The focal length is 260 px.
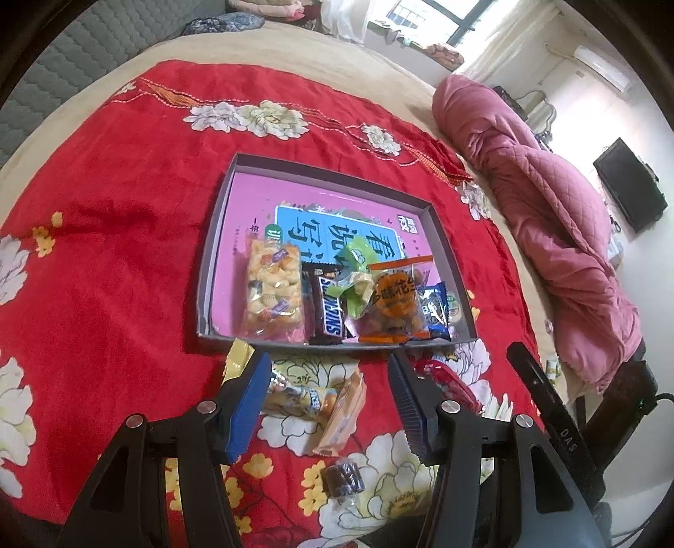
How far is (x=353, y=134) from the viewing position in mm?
426

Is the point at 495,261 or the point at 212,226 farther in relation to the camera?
the point at 495,261

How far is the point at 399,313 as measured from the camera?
233mm

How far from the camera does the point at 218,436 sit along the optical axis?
0.065m

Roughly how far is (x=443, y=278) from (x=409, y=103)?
81.2 centimetres

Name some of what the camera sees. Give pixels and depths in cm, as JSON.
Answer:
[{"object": "tray", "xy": [446, 249], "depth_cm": 34.6}]

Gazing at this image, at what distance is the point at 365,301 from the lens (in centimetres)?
24.2

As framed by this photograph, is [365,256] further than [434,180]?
No

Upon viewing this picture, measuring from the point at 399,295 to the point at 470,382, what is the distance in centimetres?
16.7

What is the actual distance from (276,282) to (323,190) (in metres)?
0.179

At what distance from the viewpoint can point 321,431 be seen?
0.200 meters

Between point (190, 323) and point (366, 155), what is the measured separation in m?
0.386

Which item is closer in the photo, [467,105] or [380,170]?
[380,170]

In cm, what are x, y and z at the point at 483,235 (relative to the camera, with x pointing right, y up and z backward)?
(33.5, 11.8, -49.5)

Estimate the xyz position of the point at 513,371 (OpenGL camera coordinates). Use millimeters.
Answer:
(286, -129, -321)

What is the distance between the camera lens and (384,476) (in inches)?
7.46

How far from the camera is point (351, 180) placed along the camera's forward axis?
0.330m

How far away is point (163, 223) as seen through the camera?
0.707 feet
